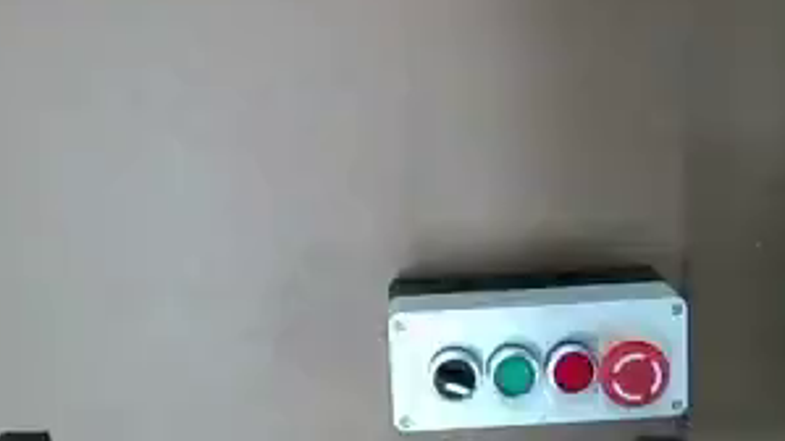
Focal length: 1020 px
The estimated length of the grey control box at pixel column 536, row 347 is 17 centimetres.
